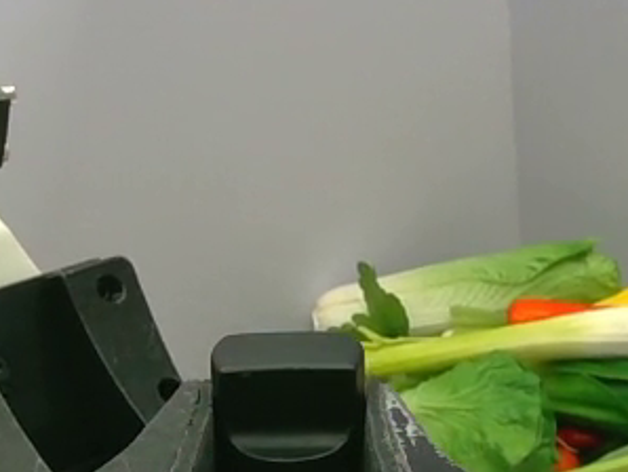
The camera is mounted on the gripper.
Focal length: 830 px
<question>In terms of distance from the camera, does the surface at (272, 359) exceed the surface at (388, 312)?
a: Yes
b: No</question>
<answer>b</answer>
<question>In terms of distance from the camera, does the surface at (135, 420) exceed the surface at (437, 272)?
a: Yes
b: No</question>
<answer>b</answer>
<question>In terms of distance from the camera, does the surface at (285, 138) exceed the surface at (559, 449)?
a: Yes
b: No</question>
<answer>a</answer>
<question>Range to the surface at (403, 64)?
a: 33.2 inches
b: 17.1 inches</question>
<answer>a</answer>
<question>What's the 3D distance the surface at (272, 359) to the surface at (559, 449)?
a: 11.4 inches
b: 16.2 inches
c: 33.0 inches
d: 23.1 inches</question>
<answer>d</answer>
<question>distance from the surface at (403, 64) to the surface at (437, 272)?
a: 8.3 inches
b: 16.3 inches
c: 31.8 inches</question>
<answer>a</answer>
